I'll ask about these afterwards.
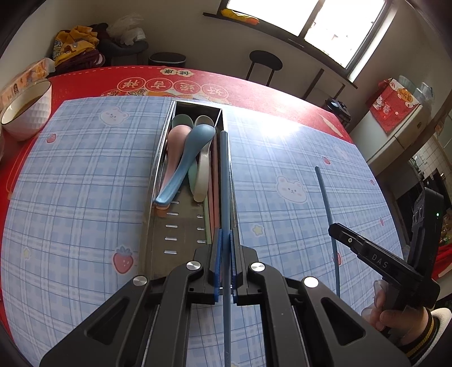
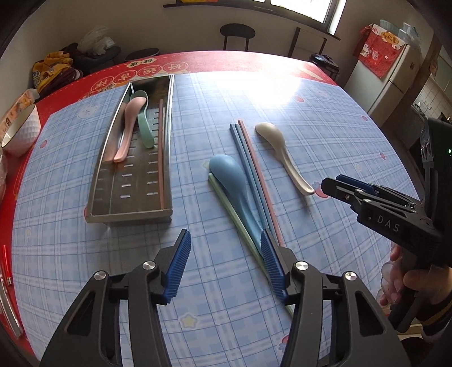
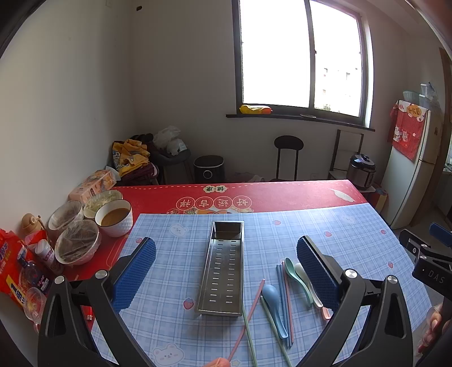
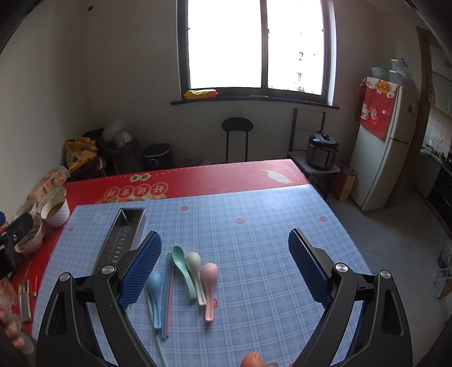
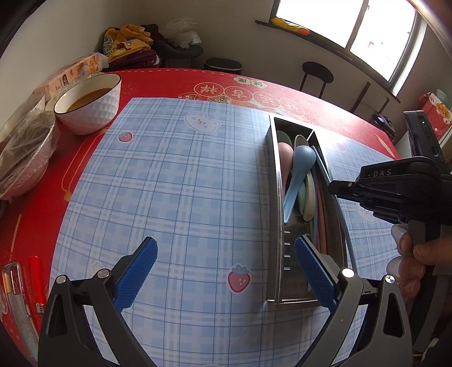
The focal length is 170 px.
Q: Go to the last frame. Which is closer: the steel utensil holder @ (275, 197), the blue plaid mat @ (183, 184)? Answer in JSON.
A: {"result": "steel utensil holder"}
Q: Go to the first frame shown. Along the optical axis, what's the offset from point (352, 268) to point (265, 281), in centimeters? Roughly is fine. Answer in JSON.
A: {"result_cm": -17}
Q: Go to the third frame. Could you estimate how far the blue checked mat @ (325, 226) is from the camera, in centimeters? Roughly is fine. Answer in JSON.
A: {"result_cm": 52}
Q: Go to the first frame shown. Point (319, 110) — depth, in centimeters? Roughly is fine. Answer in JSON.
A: {"result_cm": 60}
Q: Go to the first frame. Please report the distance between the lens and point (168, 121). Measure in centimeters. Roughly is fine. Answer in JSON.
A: {"result_cm": 23}
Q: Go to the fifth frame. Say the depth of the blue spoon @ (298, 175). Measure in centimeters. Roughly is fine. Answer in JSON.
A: {"result_cm": 23}
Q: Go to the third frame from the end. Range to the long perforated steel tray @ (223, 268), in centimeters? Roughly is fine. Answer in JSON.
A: {"result_cm": 42}
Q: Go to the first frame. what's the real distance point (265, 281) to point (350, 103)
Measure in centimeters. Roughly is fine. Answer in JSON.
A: {"result_cm": 210}
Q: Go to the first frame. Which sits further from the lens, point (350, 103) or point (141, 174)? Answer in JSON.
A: {"result": "point (350, 103)"}
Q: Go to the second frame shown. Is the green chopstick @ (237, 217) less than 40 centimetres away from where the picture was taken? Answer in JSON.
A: {"result": true}
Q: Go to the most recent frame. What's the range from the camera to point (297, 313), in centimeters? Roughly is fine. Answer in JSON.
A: {"result_cm": 15}
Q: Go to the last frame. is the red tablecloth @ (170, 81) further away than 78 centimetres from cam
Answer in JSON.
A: {"result": false}
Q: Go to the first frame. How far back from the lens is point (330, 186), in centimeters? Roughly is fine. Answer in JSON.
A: {"result_cm": 34}
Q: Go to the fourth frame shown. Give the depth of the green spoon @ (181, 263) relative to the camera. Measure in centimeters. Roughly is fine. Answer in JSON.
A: {"result_cm": 38}
